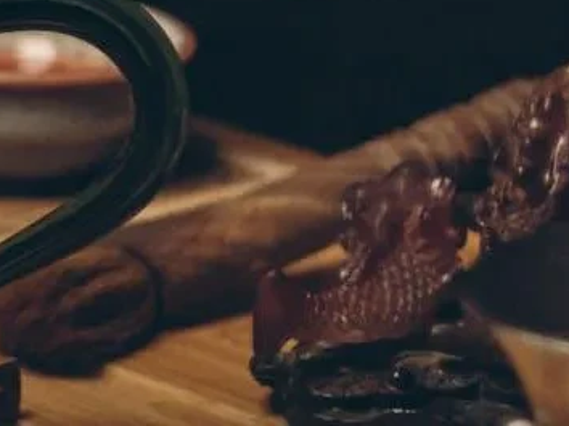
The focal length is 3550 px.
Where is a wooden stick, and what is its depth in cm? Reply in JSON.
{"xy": [219, 245], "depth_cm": 80.4}
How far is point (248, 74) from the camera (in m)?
0.942
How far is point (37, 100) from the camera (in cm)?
84.2
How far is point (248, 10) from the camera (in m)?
0.935
